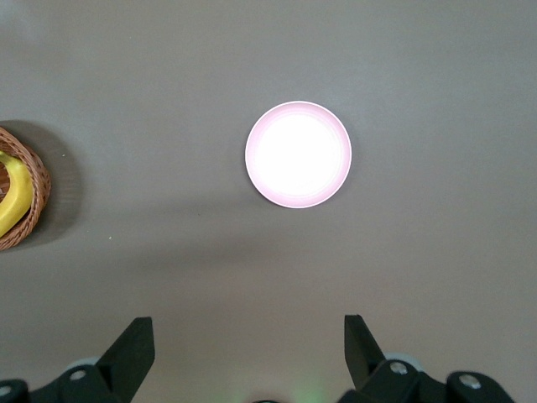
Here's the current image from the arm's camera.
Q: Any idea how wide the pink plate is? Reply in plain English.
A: About 19.8 cm across.
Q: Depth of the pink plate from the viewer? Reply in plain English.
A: Depth: 61.7 cm.
